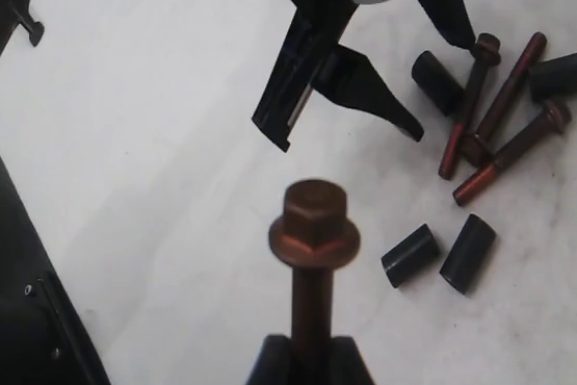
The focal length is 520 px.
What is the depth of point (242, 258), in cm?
37.3
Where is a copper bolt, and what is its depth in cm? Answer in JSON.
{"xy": [474, 151], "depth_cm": 29.6}
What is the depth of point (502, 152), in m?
0.29
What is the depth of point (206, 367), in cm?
37.1
